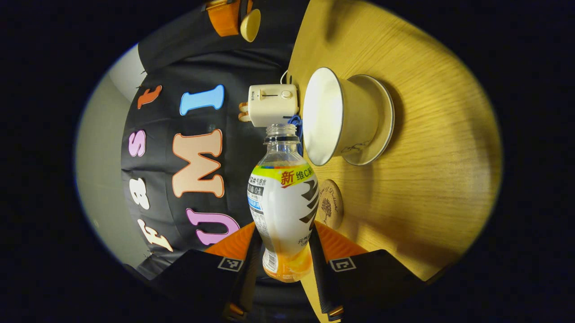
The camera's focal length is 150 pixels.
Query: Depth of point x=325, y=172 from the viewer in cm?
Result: Approximately 24.9 centimeters.
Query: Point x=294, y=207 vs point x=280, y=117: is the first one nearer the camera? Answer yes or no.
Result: Yes.
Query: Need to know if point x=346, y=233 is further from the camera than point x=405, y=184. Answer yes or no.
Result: Yes.
